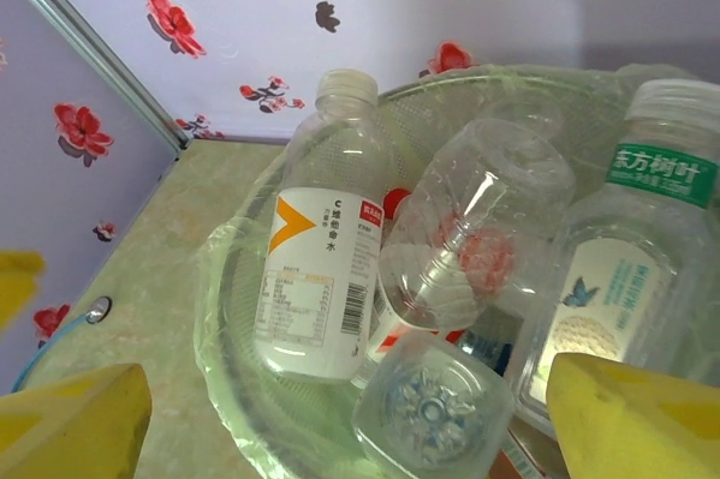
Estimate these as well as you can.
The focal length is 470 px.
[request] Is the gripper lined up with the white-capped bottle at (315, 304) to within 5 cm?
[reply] No.
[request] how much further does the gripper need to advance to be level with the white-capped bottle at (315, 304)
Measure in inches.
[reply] Approx. 5.2 in.
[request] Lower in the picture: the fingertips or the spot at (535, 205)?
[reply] The fingertips.
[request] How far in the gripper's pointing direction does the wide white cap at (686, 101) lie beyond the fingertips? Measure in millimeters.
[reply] Approx. 145 mm.
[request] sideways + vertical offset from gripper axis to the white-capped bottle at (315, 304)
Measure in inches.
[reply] 0.6 in to the left, 3.3 in down.
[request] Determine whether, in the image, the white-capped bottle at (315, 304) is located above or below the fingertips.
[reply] Above.
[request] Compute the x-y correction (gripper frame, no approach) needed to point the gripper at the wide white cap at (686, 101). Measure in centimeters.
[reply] 16.0 cm to the right, 2.3 cm up.
